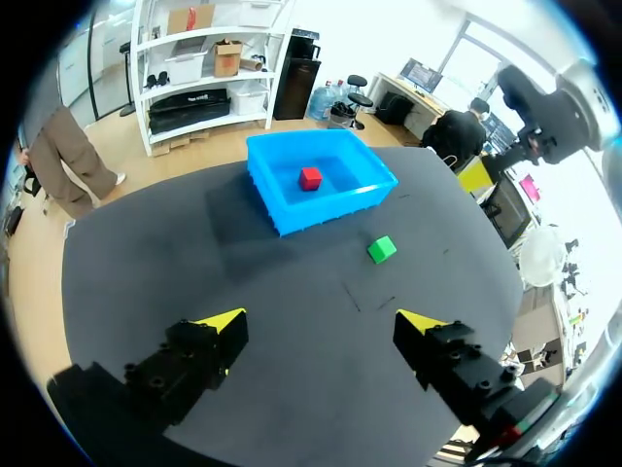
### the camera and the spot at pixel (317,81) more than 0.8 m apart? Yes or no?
Yes

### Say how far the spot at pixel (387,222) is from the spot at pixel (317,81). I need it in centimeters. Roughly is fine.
206

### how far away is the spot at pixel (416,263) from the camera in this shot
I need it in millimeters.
350

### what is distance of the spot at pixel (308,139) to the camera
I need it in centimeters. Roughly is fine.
36

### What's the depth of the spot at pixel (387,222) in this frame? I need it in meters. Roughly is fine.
0.38

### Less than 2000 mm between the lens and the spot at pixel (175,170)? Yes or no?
Yes

